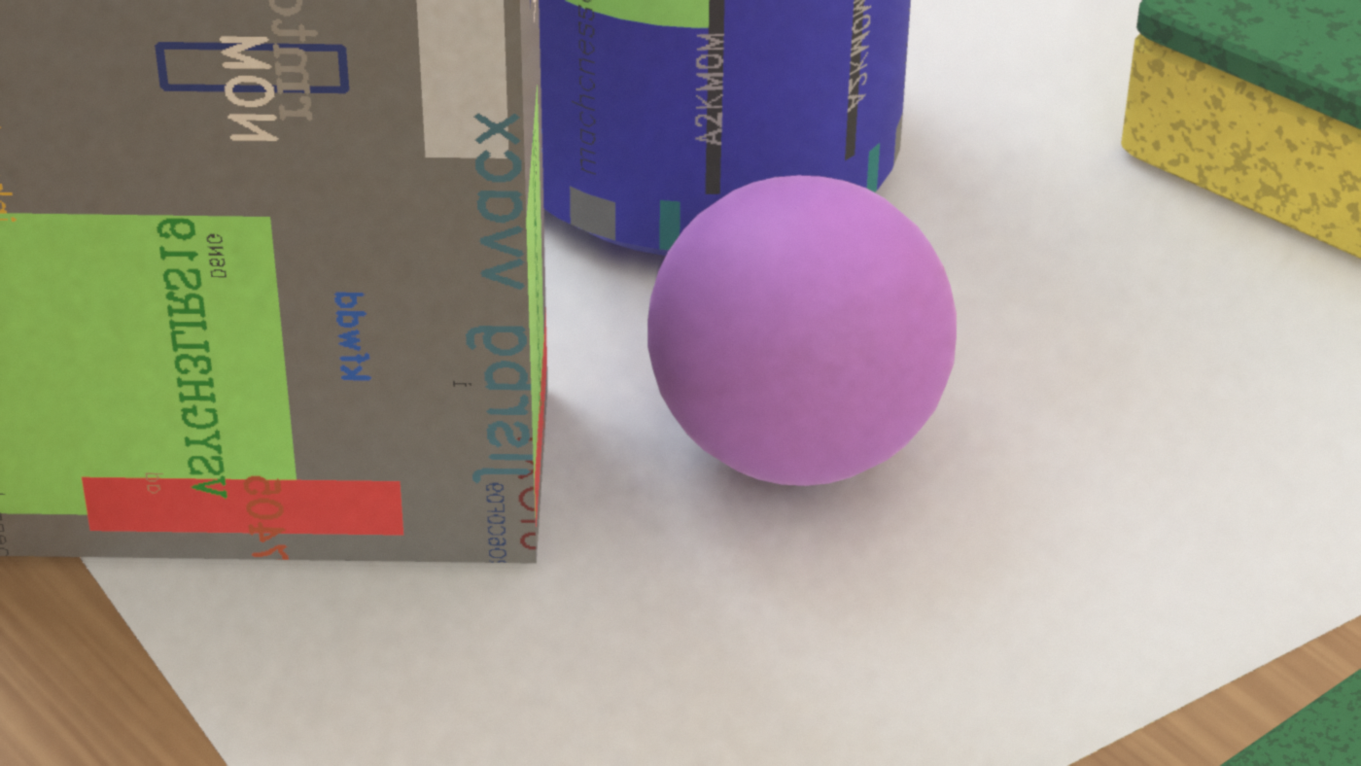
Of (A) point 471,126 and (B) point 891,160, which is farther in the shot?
(B) point 891,160

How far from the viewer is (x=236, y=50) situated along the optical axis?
37.6cm

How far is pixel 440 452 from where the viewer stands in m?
0.420

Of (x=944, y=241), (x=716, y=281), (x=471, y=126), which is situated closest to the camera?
(x=471, y=126)

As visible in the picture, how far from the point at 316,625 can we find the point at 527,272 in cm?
6.4

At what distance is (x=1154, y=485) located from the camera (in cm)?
44.9

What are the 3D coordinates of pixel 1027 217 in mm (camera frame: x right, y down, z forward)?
(58, -28, 498)

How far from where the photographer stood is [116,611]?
42.7 cm

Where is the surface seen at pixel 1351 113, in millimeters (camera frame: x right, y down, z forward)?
(106, -43, 474)

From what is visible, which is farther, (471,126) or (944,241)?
(944,241)

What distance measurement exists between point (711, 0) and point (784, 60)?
0.67 inches

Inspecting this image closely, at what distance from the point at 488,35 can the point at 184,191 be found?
0.048m

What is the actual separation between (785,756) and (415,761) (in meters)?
0.050

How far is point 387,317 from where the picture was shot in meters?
0.404

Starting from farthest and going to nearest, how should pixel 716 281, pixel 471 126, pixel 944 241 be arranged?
pixel 944 241 → pixel 716 281 → pixel 471 126

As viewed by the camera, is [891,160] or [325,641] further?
[891,160]

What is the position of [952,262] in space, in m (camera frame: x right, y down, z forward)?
(0.044, -0.020, 0.489)

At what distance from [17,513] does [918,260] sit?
134 mm

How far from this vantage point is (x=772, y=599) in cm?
43.0

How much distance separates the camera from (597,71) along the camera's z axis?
46.3 centimetres

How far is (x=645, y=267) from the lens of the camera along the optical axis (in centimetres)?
48.7

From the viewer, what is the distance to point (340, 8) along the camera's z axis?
0.371 metres

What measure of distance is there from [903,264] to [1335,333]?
90 mm
